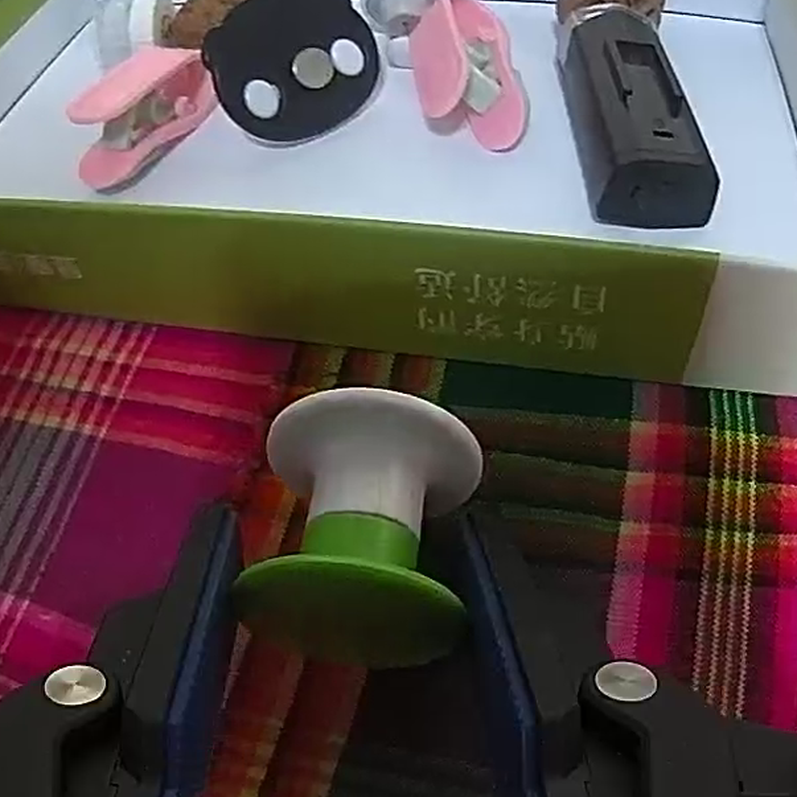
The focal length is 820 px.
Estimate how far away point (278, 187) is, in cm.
19.9
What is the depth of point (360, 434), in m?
0.12
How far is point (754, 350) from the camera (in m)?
0.13
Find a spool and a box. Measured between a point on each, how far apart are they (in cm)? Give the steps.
Spool: pixel (378, 461), depth: about 11.5 cm
Box: pixel (385, 234), depth: about 13.3 cm
Offset in the image plane: about 3.4 cm
Depth offset = 13.3 - 11.5 = 1.8 cm
Distance = sqrt(offset in the image plane^2 + depth offset^2) = sqrt(3.4^2 + 1.8^2) = 3.8 cm
